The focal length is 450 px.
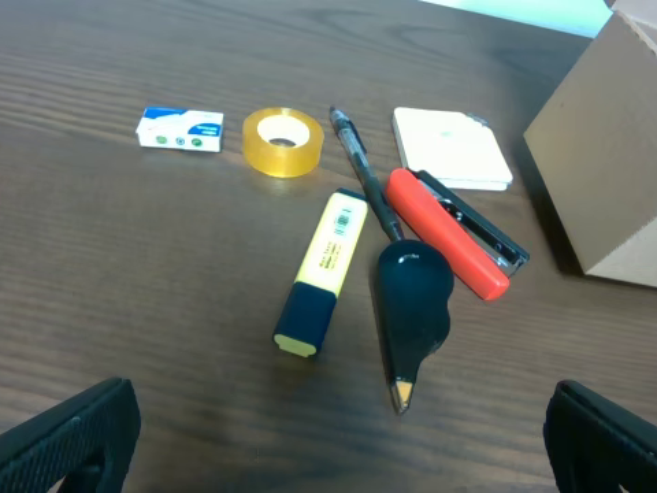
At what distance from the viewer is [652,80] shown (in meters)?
0.230

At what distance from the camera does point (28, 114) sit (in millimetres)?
302

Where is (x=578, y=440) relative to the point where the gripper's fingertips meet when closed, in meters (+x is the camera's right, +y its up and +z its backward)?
(0.046, -0.003, 0.013)

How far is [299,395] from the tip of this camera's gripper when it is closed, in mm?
125

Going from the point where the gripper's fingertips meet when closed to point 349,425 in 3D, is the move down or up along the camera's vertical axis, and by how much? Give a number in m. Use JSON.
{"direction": "down", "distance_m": 0.050}

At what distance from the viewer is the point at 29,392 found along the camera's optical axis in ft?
0.640

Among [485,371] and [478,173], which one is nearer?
[485,371]

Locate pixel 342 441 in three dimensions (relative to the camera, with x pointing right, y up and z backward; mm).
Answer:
(7, -90, -203)

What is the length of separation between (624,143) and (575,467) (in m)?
0.222

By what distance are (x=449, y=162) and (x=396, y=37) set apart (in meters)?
0.209

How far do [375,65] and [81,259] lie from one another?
31.0 cm

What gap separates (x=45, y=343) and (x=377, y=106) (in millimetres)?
293

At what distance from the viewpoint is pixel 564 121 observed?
296mm

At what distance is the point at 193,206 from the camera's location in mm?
276

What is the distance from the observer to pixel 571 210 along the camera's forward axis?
0.279 m

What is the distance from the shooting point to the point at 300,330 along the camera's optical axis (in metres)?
0.217

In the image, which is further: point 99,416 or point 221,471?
point 221,471

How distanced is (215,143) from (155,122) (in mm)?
41

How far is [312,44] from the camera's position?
1.395 ft

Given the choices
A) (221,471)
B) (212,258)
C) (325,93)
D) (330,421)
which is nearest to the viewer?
(221,471)

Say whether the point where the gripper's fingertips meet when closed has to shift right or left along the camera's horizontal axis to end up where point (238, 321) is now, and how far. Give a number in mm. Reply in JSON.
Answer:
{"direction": "left", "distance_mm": 48}

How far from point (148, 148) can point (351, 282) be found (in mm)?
165

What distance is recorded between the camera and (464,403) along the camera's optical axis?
0.224 metres

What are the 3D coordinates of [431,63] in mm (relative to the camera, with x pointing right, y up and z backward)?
(103, 182, -440)

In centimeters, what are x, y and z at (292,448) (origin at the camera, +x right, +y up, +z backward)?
(-1.6, -9.0, -19.8)

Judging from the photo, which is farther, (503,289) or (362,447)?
(503,289)

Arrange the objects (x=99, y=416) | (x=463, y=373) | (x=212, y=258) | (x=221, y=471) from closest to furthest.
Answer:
(x=99, y=416), (x=221, y=471), (x=463, y=373), (x=212, y=258)
